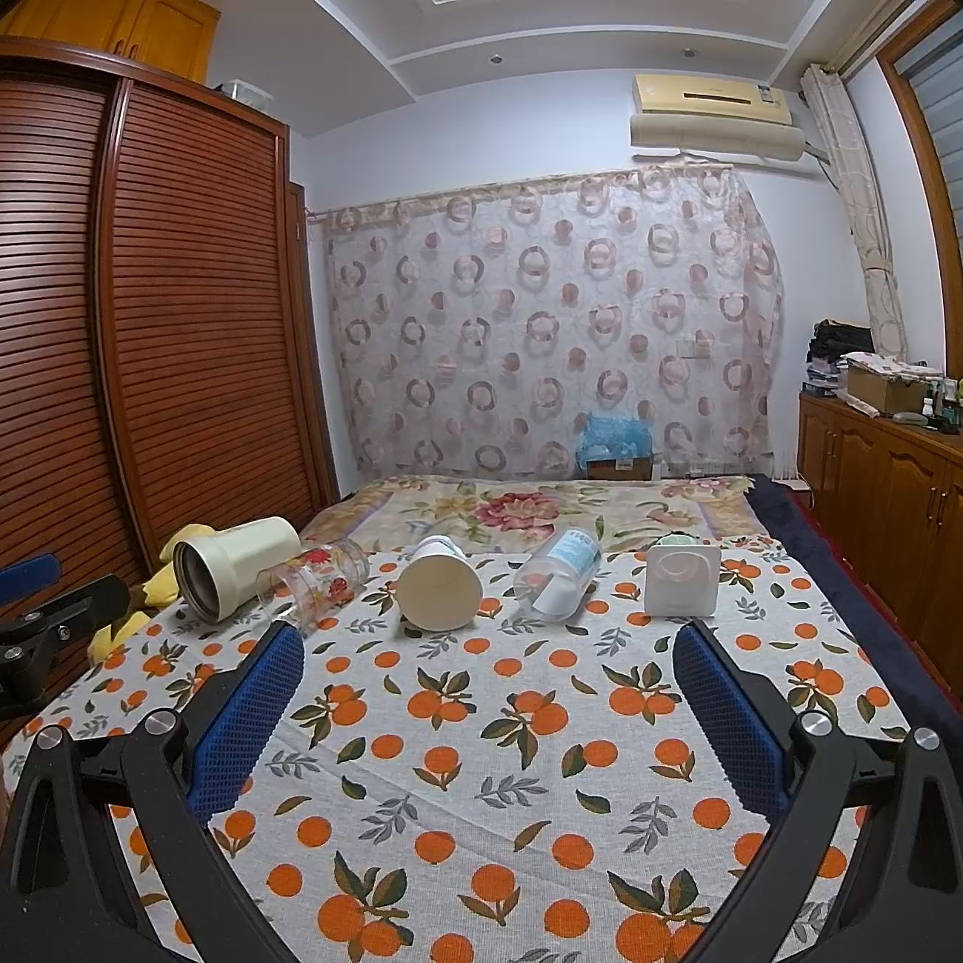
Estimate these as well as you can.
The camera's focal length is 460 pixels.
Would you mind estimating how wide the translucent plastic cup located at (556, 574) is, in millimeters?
54 millimeters
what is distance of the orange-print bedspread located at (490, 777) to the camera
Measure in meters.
0.226 meters
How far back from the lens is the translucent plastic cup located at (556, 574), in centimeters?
35.8 centimeters
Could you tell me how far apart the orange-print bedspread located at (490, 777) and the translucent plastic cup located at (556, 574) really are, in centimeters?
17.3 centimeters
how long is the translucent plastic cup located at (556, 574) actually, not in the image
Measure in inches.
3.5 inches
